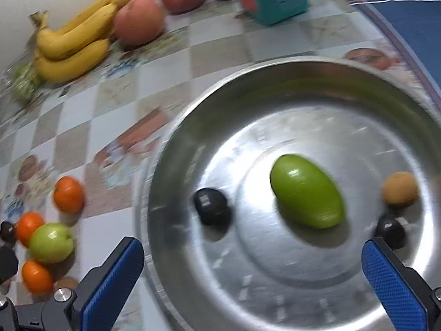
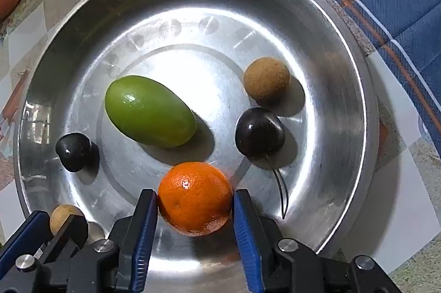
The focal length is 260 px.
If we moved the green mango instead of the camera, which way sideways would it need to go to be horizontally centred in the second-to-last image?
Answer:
left
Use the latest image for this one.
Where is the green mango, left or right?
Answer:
left
